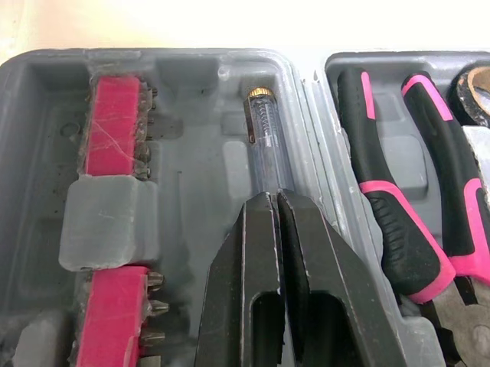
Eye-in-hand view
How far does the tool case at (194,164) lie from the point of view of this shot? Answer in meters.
Approximately 0.118 meters
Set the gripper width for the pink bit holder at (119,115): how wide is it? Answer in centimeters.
Approximately 2.1 centimeters
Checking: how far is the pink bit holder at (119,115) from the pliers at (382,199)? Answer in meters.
Approximately 0.102 meters
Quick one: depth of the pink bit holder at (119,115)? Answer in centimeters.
Approximately 11.4 centimeters
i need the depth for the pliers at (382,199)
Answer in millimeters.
Approximately 107 millimeters
